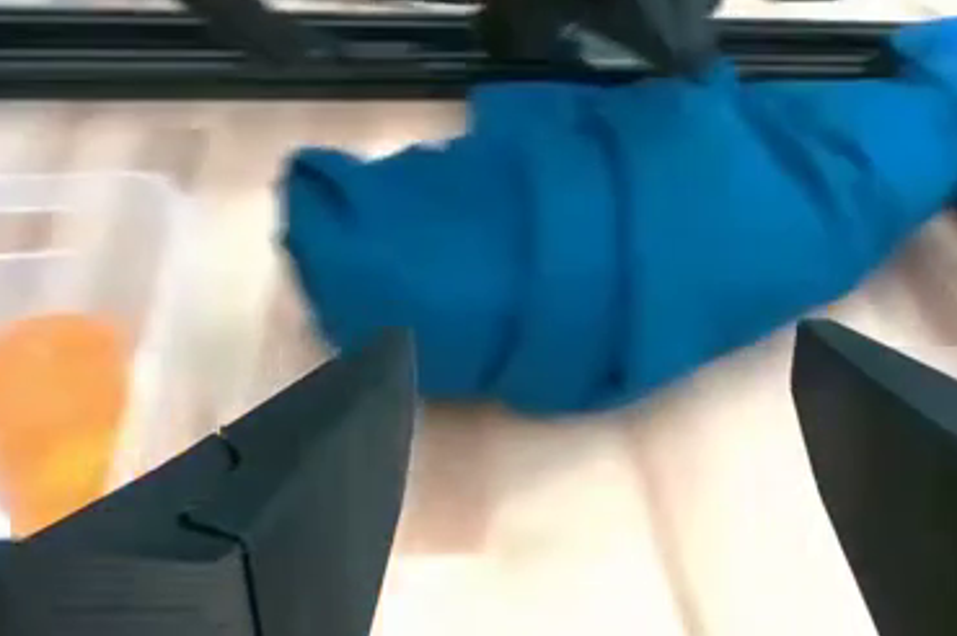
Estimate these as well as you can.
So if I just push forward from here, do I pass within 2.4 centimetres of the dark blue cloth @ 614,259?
No
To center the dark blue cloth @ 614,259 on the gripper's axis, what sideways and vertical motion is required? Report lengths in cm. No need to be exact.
Right by 1 centimetre and down by 5 centimetres.
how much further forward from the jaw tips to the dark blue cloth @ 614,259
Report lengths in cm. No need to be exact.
17 centimetres.
